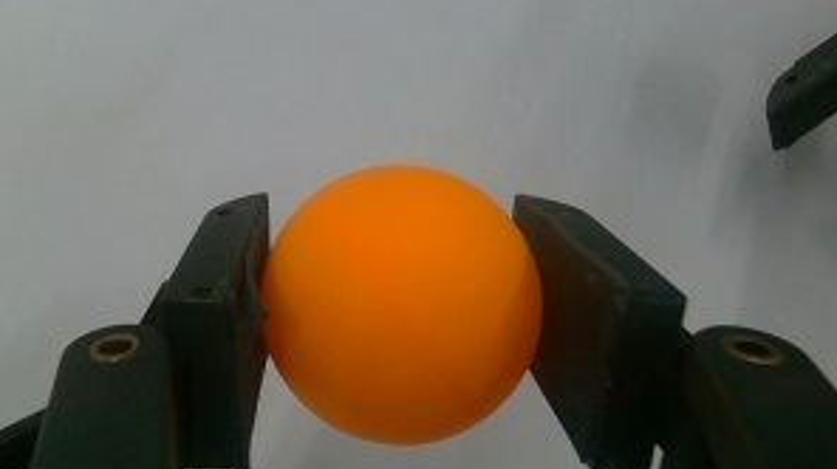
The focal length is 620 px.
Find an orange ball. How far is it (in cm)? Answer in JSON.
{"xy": [400, 283], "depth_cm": 8.3}
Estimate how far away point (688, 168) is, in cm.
20.7
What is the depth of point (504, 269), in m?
0.088
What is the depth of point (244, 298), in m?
0.086
